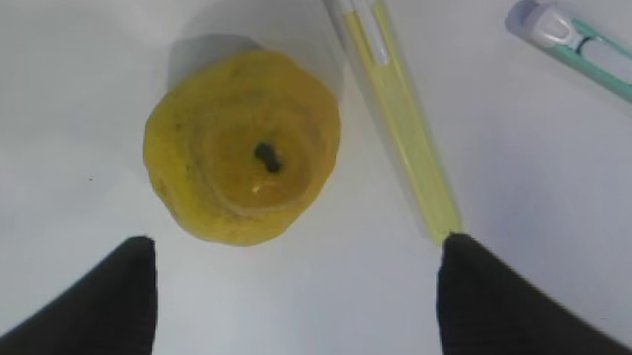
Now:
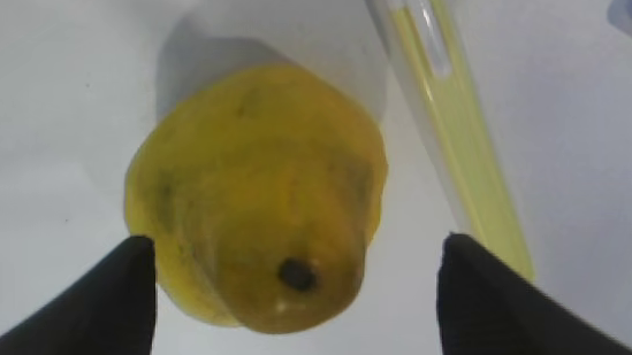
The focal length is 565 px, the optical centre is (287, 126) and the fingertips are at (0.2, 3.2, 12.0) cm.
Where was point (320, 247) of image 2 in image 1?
[284, 144]
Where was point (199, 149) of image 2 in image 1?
[203, 98]
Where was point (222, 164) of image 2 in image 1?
[219, 105]
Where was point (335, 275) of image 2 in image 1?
[294, 165]
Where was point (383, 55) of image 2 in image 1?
[342, 53]
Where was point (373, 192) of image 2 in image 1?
[327, 138]
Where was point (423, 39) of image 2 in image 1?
[367, 35]
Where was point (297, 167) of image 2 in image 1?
[272, 105]
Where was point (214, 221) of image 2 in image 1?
[213, 134]
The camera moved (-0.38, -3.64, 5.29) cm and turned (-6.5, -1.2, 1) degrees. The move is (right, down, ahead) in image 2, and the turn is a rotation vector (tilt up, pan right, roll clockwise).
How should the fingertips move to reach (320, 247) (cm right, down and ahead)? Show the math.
Same point in image 1: (284, 144)
Lens distortion: small
Corrected for the turn = (284, 144) rotated by (6.5, 1.2, -1) degrees = (296, 80)
Disparity in y = 80 - 247 = -167 px
Pixels from centre = 80 - 126 = -46 px
Depth = (focal length × move down - pixels from centre × move ahead) / disparity = (565 × (-3.64) - (-46) × 5.29) / (-167) = (-2056.6 - (-243.34)) / (-167) = -1813.26 / (-167) = 10.9 cm
Right of the camera = (x - centre x) × depth / focal length = (320 - 287) × 10.9 / 565 = 0.6 cm
Down from the camera = (y - centre y) × depth / focal length = (247 - 126) × 10.9 / 565 = 2.3 cm
Offset = (right, down, depth) - fingertips = (0.6, 2.3, 10.9) - (0.2, 3.2, 12.0) = (0.4, -0.9, -1.1) cm
Would closing now pinch that exact spot? maybe
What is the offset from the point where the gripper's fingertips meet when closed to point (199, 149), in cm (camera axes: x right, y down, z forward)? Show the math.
Same point in image 1: (203, 98)
Lens distortion: small
Corrected for the turn = (203, 98) rotated by (6.5, 1.2, -1) degrees = (213, 35)
Disparity in y = 35 - 149 = -114 px
Pixels from centre = 35 - 126 = -91 px
Depth = (focal length × move down - pixels from centre × move ahead) / disparity = (565 × (-3.64) - (-91) × 5.29) / (-114) = (-2056.6 - (-481.39)) / (-114) = -1575.21 / (-114) = 13.8 cm
Right of the camera = (x - centre x) × depth / focal length = (199 - 287) × 13.8 / 565 = -2.1 cm
Down from the camera = (y - centre y) × depth / focal length = (149 - 126) × 13.8 / 565 = 0.6 cm
Offset = (right, down, depth) - fingertips = (-2.1, 0.6, 13.8) - (0.2, 3.2, 12.0) = (-2.3, -2.6, 1.8) cm
Would closing now pinch that exact spot? no
